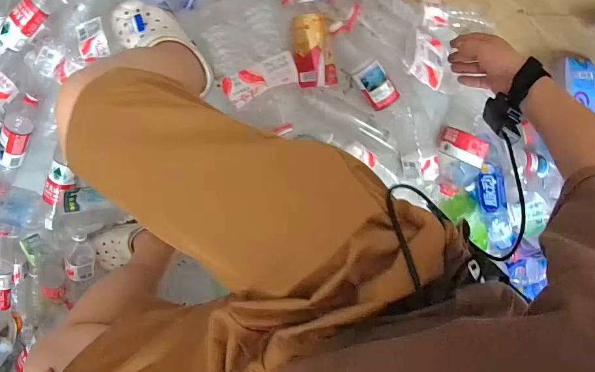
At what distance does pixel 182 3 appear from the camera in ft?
2.15

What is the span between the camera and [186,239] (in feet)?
1.12

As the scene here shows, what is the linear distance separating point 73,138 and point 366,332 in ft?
0.97

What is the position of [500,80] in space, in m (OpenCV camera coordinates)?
(0.254, -0.129, 0.443)

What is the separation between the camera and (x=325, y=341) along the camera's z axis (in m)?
0.34

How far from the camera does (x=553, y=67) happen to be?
29.28 inches

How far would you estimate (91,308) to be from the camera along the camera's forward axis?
51.2 centimetres

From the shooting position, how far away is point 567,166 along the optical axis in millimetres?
336

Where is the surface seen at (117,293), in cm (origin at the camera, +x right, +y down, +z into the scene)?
(-28.0, 17.0, 56.8)

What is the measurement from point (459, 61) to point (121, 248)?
0.68 meters

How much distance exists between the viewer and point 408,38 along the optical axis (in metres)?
0.74

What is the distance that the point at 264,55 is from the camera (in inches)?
28.48

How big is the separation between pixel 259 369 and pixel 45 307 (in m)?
0.67

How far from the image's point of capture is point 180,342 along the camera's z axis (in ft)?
1.43

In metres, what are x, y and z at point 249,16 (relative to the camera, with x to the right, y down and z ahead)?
(-0.090, -0.317, 0.701)

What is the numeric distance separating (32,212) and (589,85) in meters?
1.19
